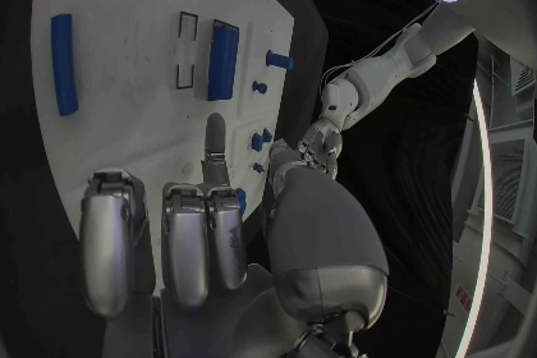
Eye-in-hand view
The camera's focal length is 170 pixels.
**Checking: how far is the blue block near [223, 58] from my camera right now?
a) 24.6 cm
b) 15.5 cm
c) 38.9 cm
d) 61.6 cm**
b

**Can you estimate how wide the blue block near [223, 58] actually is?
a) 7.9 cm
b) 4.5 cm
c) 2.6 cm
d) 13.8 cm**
c

